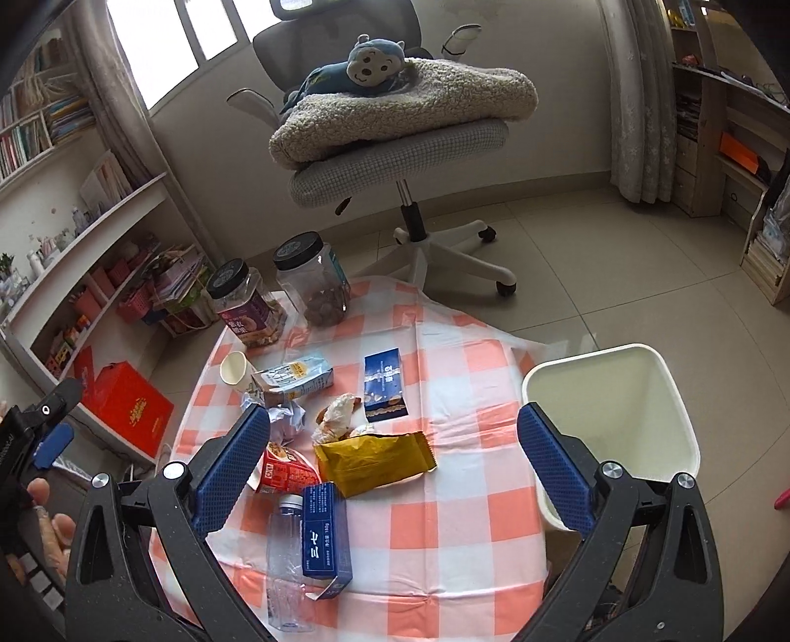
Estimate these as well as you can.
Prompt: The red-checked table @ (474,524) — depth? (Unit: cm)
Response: 26.9

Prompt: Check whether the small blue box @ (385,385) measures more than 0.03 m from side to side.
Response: Yes.

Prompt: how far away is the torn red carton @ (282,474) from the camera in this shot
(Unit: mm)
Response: 309

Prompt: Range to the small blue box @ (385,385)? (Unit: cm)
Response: 41.7

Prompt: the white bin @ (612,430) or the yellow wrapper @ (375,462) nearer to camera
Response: yellow wrapper

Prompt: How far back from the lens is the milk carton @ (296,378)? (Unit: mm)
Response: 438

